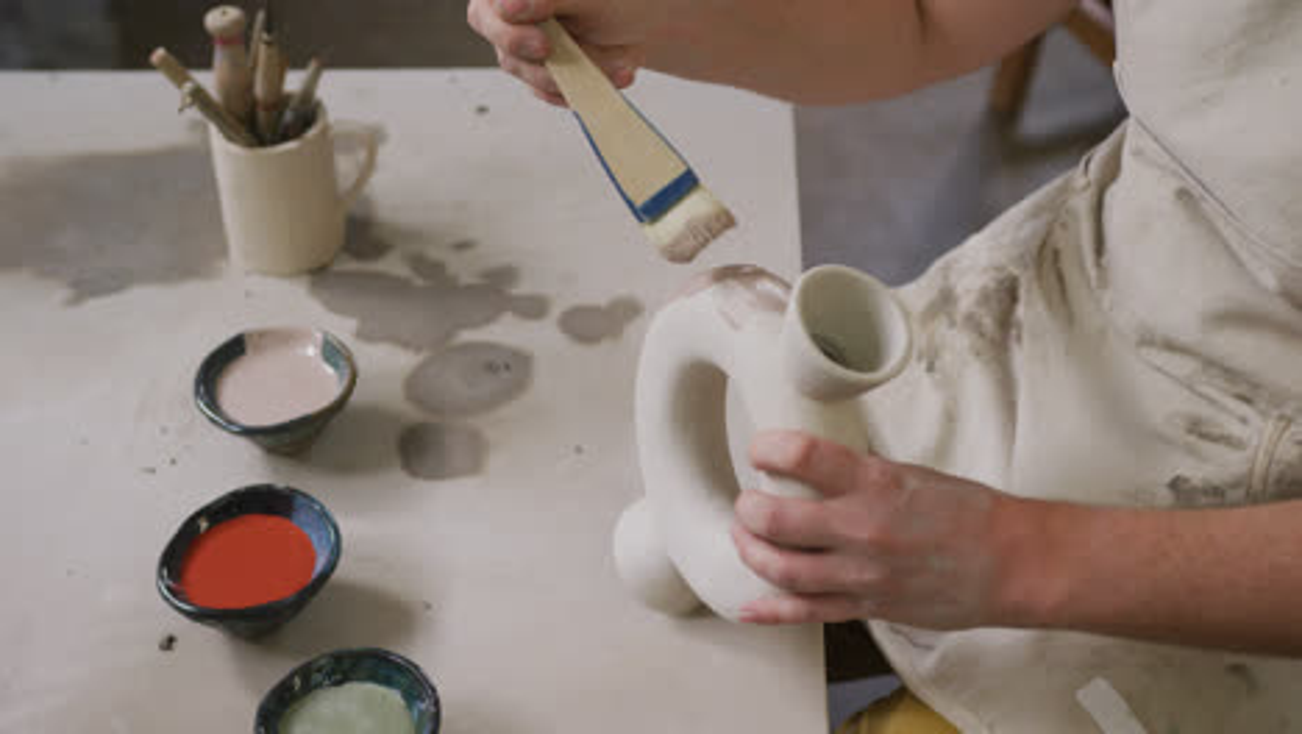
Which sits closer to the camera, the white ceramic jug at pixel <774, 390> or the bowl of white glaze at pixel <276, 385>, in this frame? white ceramic jug
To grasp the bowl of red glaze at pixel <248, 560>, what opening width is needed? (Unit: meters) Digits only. 0.101
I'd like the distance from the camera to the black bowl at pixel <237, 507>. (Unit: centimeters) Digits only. 105.5
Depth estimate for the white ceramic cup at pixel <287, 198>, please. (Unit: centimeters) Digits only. 123.0
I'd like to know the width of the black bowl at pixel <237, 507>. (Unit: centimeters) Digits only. 10.2
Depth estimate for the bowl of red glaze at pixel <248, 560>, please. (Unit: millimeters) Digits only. 1038
